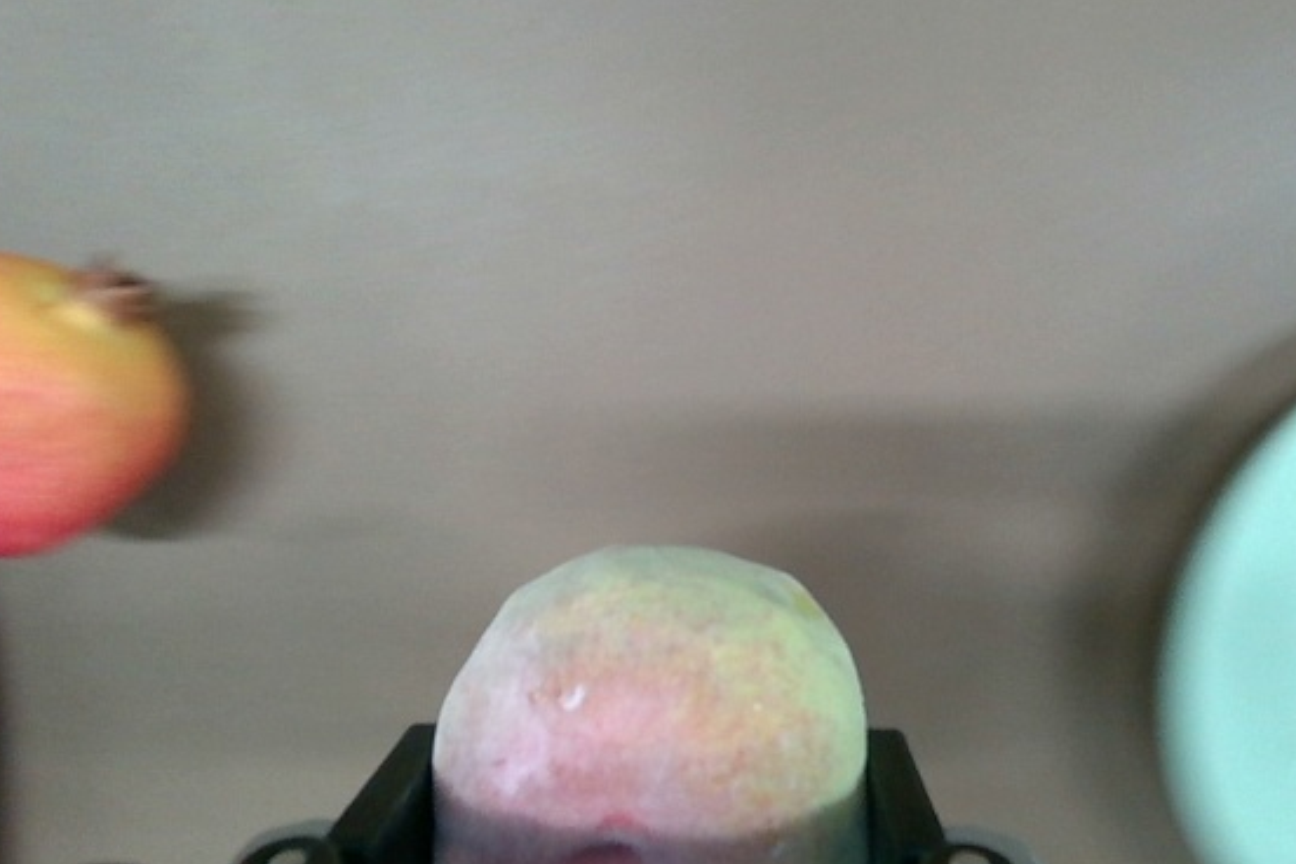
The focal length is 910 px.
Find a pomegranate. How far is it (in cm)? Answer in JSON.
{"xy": [59, 433], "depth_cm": 22.4}
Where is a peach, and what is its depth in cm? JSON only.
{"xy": [649, 750], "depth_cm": 12.5}
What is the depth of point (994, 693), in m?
0.296
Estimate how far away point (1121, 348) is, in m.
0.282
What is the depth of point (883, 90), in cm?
27.0
